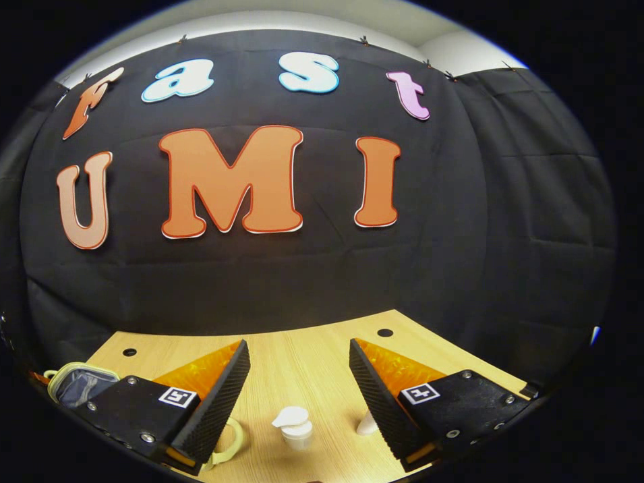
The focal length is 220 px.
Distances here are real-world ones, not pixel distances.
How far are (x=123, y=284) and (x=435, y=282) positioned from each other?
108.6cm

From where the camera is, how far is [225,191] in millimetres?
445

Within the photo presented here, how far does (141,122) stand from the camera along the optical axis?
1.041ft

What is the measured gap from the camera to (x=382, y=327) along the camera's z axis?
0.689m

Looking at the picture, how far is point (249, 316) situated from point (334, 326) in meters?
0.299

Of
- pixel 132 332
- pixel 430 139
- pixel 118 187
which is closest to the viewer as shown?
pixel 118 187

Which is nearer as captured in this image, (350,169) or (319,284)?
(350,169)

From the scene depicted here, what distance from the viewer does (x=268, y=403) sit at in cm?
33.3

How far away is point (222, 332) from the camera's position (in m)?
0.570

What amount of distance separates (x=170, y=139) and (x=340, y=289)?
67.8cm

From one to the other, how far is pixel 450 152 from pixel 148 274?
1.130 metres

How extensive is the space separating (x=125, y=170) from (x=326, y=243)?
0.591 meters

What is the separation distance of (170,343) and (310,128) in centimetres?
83.6

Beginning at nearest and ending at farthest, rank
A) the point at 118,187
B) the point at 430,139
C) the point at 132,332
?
the point at 118,187, the point at 132,332, the point at 430,139

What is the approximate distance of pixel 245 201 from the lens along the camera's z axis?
18.52 inches

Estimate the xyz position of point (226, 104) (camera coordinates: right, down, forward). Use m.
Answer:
(-0.218, -0.390, 0.391)

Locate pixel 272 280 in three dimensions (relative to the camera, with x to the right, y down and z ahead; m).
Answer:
(-0.134, 0.121, 0.573)

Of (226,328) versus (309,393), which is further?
(226,328)

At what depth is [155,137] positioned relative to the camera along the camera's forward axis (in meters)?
0.347

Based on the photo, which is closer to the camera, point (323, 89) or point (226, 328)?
point (323, 89)

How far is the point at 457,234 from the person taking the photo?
28.30 inches

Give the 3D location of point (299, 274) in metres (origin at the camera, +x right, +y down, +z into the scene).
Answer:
(-0.061, 0.104, 0.598)

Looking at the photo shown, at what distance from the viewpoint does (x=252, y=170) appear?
0.454 meters
